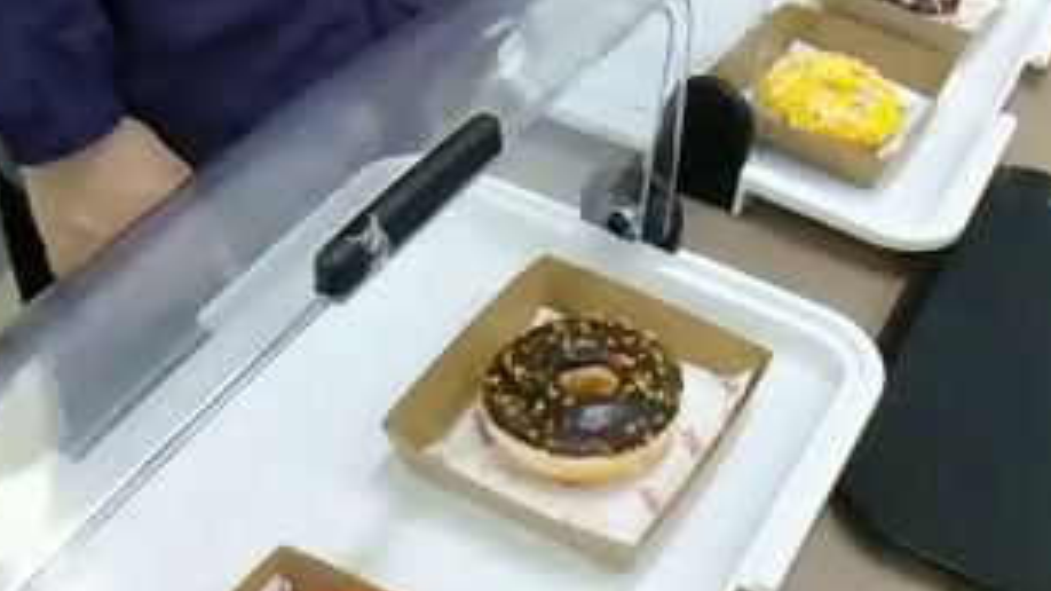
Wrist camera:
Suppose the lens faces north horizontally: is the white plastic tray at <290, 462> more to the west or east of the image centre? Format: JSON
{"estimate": "west"}

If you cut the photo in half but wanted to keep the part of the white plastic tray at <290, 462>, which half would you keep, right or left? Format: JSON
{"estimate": "left"}

